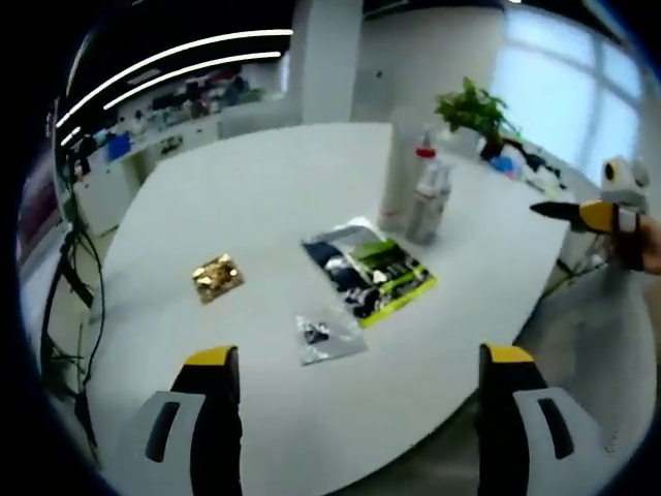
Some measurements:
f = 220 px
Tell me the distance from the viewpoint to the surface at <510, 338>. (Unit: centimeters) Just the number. 20.6
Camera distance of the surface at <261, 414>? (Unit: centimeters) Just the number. 14.1
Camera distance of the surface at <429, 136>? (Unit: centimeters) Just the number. 27.2
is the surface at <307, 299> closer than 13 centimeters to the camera No.
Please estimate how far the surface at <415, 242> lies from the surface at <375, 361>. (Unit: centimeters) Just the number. 18.9
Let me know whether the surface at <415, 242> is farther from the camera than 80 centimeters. No.
